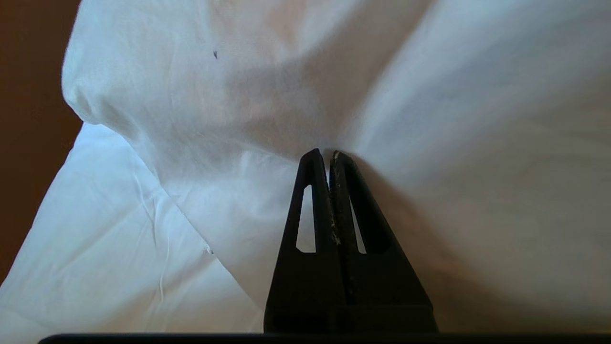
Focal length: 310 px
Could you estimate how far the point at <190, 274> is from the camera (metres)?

0.253m.

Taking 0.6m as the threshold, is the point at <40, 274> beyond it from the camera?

No

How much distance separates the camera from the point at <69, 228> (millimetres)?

Somewhere near 351mm.

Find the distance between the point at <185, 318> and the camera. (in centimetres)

About 23.7cm from the camera.

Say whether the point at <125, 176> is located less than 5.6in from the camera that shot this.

No

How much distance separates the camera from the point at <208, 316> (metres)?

Maybe 0.232m.

